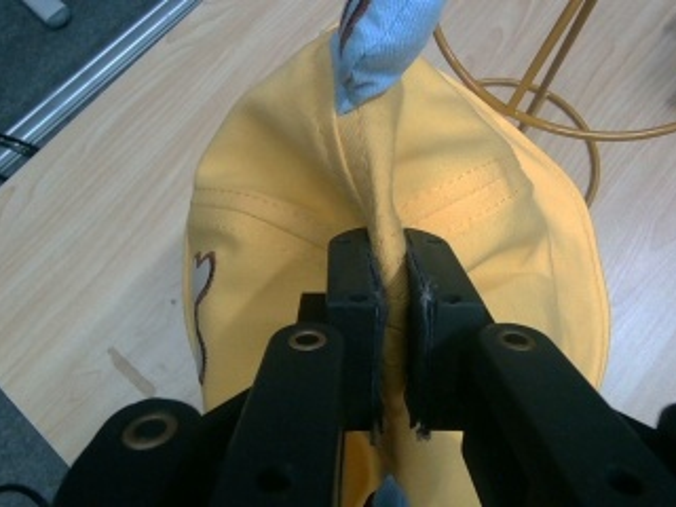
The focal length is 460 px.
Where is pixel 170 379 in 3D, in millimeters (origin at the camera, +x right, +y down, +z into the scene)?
(-135, 101, 370)

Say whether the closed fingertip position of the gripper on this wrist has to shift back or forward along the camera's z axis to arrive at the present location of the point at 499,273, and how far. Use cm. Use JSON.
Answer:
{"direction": "forward", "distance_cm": 2.1}

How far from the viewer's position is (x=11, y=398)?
376 millimetres

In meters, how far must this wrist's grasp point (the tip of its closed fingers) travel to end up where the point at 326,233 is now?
0.030

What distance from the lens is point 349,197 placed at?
4.48 inches

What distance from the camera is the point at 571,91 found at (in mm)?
411

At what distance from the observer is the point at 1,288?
40.0 centimetres

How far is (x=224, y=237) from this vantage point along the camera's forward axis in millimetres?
144

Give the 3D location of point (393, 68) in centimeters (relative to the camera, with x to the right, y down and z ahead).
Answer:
(1.2, -4.0, 9.9)

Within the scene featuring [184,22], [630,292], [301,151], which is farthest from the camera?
[184,22]

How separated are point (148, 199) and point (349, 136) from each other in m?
0.355

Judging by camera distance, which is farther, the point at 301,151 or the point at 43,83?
the point at 43,83

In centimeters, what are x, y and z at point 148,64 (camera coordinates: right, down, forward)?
(-18.5, -18.6, 44.9)

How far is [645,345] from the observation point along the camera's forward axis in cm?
35.1

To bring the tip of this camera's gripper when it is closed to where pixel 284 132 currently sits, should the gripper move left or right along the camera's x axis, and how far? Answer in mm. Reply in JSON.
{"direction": "left", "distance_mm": 26}

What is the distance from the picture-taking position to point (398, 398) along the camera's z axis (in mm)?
93

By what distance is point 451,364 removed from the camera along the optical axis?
0.268 ft

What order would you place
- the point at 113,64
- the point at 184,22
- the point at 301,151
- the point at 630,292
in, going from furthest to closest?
the point at 113,64, the point at 184,22, the point at 630,292, the point at 301,151

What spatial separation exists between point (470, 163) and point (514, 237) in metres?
0.026

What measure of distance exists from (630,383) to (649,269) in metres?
0.093

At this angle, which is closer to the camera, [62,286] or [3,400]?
[62,286]

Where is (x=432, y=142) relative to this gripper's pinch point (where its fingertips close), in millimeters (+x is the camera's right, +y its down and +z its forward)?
(17, -41, 23)

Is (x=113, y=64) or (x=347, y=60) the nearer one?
(x=347, y=60)

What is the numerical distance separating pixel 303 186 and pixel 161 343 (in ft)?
0.961

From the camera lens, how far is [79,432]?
36.5 centimetres

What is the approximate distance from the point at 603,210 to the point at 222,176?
0.347 meters
